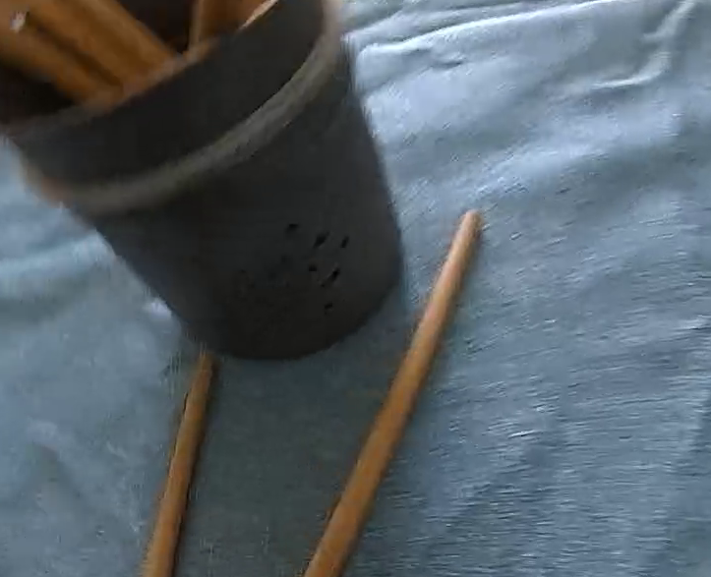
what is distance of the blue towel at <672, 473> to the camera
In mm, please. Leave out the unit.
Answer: 129
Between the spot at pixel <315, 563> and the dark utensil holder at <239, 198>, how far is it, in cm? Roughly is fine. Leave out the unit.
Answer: 8
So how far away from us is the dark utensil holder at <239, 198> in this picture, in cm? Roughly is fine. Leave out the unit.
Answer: 12
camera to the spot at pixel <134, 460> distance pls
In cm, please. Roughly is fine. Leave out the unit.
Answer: 16
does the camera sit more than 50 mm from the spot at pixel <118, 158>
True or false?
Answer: True.
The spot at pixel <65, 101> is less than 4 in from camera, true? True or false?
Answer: False.
